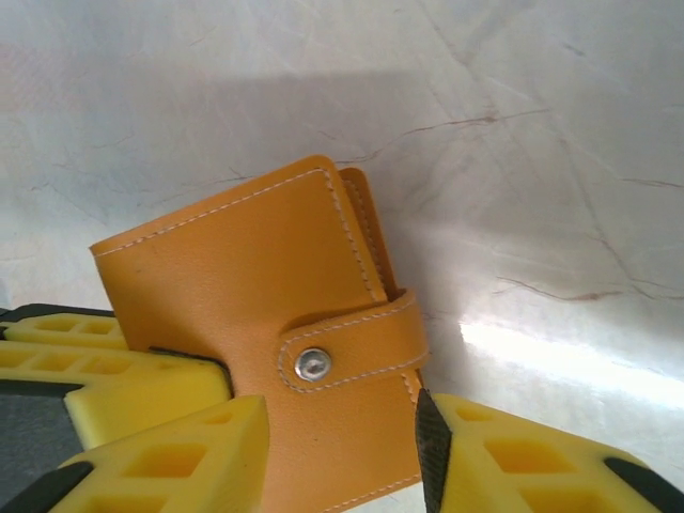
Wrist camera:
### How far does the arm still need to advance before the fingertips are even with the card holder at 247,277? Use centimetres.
3.1 cm ahead.

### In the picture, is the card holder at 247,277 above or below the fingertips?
The card holder at 247,277 appears above the fingertips in the picture.

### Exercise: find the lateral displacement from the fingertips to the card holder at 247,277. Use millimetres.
26 mm to the left, roughly.

